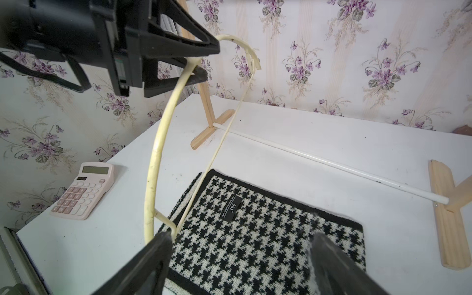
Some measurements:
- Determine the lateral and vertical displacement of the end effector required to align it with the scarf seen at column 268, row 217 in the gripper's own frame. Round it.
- 6 cm right, 18 cm down
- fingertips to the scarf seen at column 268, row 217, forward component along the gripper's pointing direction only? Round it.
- 18 cm
